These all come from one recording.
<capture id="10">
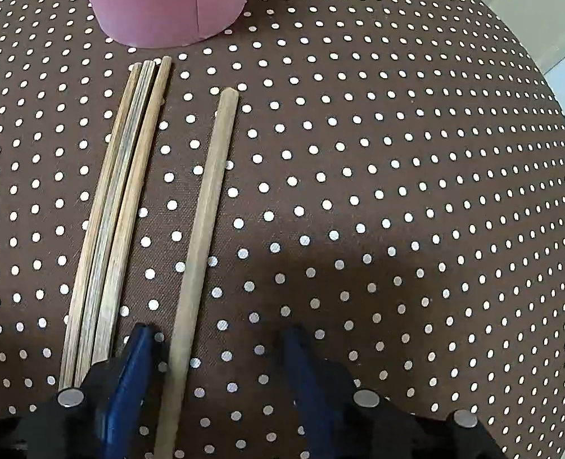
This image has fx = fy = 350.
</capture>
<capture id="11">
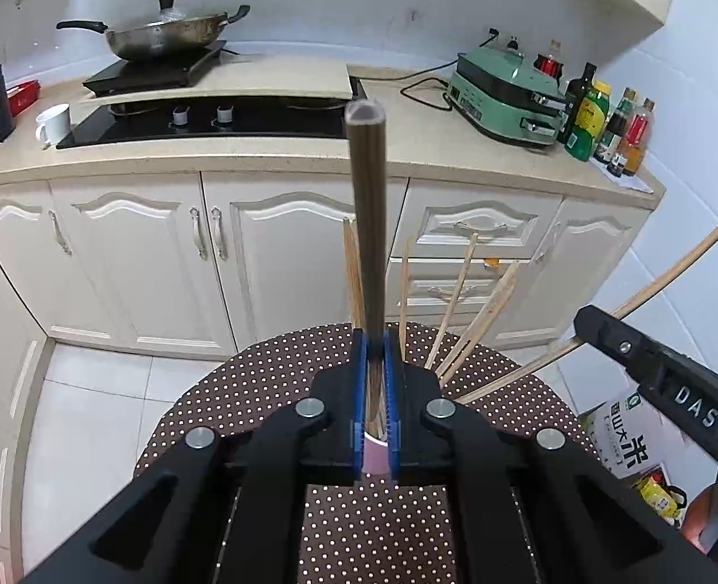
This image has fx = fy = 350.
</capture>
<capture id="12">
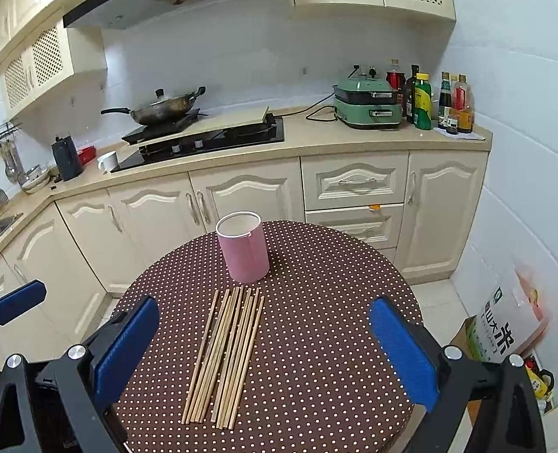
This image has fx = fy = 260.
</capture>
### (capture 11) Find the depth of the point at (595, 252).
90.7 cm

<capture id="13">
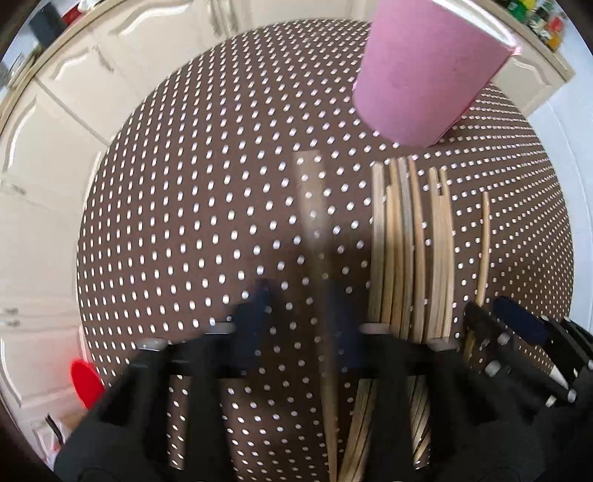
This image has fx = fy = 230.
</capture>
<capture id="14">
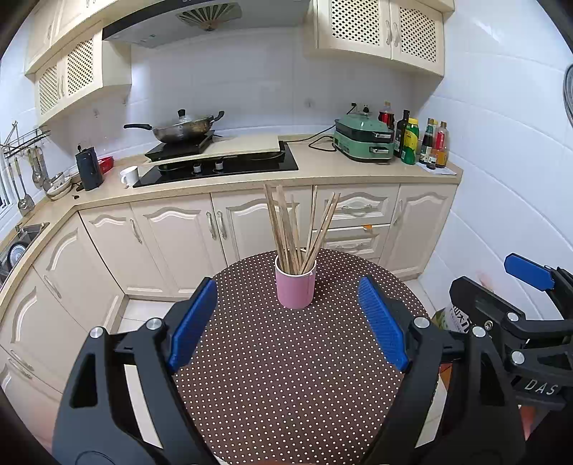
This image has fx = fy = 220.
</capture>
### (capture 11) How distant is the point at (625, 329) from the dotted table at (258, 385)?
36.9 cm

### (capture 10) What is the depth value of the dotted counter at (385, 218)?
13.3 cm

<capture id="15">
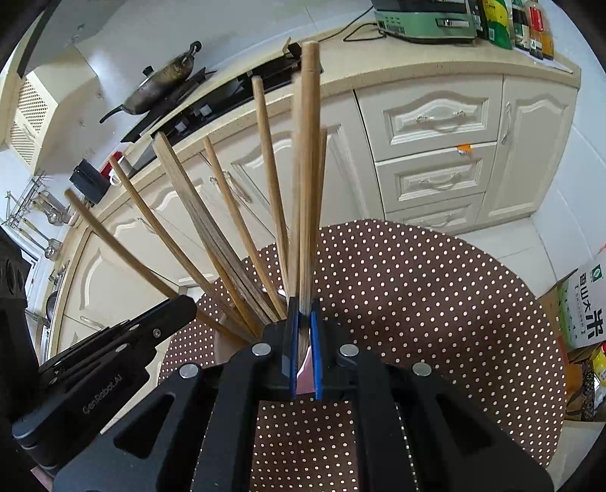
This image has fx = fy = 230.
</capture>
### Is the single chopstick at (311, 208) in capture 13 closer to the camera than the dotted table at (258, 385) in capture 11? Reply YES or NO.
YES

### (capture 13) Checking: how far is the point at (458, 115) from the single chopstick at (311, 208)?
11.0 cm

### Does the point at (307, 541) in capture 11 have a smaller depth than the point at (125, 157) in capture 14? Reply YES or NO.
YES

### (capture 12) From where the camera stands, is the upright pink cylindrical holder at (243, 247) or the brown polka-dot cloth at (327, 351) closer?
The brown polka-dot cloth

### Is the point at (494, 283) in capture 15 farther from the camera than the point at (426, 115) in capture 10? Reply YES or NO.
YES

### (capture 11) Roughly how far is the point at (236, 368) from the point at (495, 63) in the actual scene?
85.9 cm

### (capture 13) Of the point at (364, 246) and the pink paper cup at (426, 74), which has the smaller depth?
The pink paper cup at (426, 74)

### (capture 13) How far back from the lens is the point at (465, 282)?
12.5 cm

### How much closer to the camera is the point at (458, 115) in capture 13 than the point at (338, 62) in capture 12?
103.1 cm

